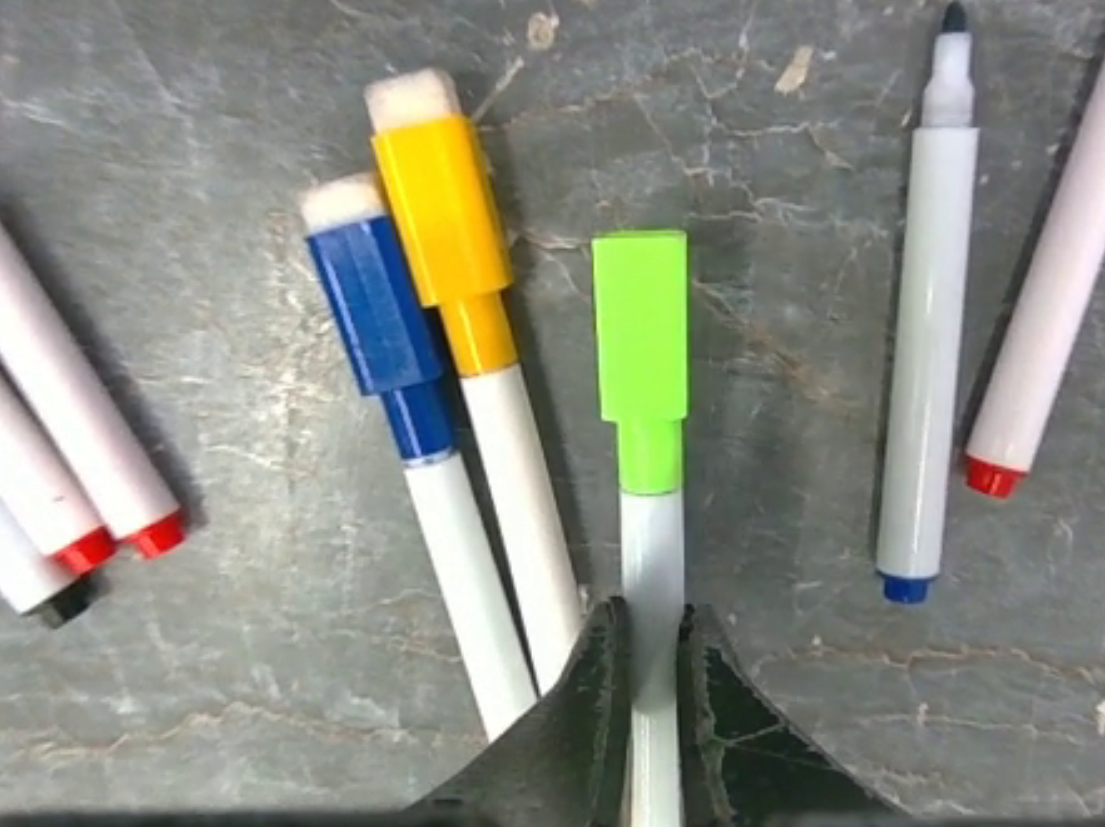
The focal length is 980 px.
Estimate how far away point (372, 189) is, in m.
0.134
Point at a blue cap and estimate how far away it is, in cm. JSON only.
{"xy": [389, 347], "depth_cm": 14.0}
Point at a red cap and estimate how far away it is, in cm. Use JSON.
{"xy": [990, 479], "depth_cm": 15.0}
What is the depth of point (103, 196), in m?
0.144
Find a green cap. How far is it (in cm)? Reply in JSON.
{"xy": [640, 266], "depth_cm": 12.3}
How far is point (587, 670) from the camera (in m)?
0.114
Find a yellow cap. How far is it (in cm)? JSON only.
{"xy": [429, 161], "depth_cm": 13.2}
